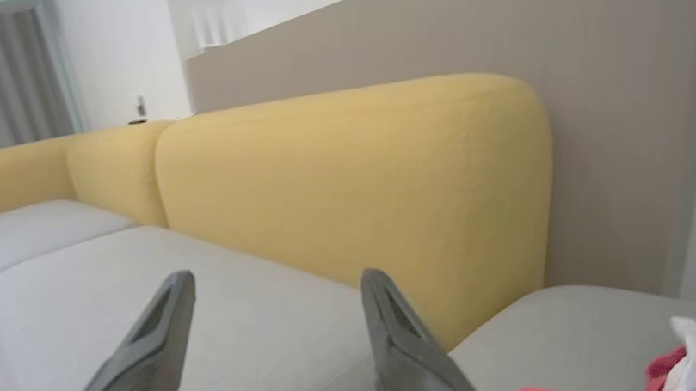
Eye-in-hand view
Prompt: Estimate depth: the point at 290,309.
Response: about 66.3 cm

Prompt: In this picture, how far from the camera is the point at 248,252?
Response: about 107.0 cm

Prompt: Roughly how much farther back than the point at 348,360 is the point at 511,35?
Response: about 29.5 cm

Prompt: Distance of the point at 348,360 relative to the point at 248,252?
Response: about 57.9 cm

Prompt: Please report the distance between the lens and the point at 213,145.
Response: about 108.7 cm

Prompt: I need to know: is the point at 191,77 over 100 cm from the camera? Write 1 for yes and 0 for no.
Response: 1

